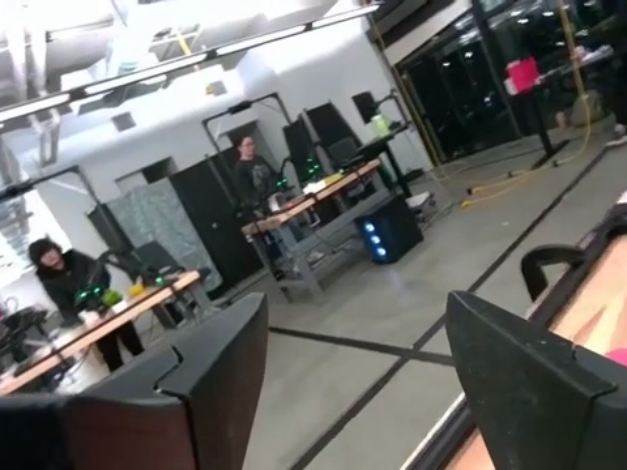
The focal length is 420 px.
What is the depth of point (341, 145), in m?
3.990
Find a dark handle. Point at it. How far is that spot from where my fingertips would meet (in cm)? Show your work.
Where the fingertips would meet: pixel (364, 313), depth ≈ 11.0 cm
Dark handle: pixel (550, 255), depth ≈ 62.8 cm
Ahead = object depth - fingertip depth = 62.8 - 11.0 = 51.8 cm
Right of the fingertips ≈ 32.6 cm
Down from the fingertips ≈ 0.5 cm
Straight-line distance = sqrt(ahead^2 + right^2 + down^2) = sqrt(51.8^2 + 32.6^2 + 0.5^2) = 61.2 cm
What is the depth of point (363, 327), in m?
2.953
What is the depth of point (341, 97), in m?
5.501
